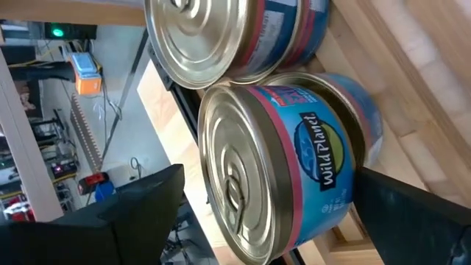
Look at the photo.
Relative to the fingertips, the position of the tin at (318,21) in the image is higher.
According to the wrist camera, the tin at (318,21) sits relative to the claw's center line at 7 cm up.
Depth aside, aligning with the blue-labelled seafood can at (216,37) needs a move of 2 cm left and 6 cm up.
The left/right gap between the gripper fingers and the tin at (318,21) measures 4 cm right.
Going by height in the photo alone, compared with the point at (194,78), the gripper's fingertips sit lower.
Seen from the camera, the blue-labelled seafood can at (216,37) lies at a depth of 11 cm.
